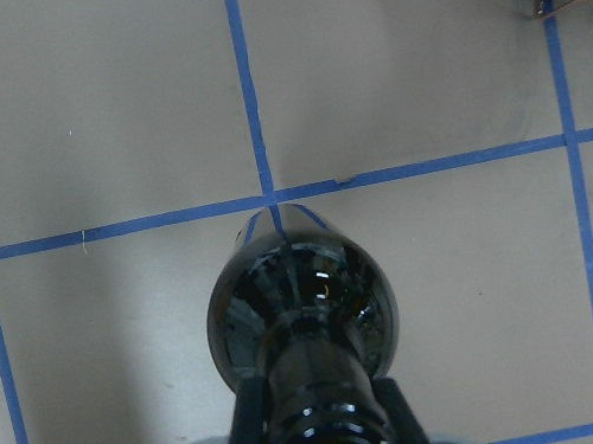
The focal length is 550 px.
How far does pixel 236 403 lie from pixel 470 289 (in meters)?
0.343

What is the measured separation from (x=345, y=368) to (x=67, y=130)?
363mm

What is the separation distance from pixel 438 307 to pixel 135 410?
262 mm

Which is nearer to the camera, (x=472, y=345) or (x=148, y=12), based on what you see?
(x=148, y=12)

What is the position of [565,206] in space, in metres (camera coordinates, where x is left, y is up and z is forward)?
(-0.215, 0.013, 0.445)

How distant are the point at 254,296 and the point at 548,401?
0.364 m

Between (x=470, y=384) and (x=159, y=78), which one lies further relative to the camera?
(x=470, y=384)

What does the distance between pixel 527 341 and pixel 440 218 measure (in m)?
0.124

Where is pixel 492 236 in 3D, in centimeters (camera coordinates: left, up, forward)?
(-15.8, -1.1, 44.6)

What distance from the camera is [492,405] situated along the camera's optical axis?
458 millimetres

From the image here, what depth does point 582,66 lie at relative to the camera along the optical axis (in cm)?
43.6

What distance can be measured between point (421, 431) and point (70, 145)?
385 mm

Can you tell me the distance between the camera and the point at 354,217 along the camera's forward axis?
0.442 metres

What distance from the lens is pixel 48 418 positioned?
1.480 ft

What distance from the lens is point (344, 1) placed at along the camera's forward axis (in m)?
0.427

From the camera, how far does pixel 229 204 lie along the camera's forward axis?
43.8cm

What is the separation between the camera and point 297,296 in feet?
0.626

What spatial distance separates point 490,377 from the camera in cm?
45.6

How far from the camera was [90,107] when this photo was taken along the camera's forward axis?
429mm

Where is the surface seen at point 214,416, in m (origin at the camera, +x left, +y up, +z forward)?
(0.068, -0.160, 0.454)
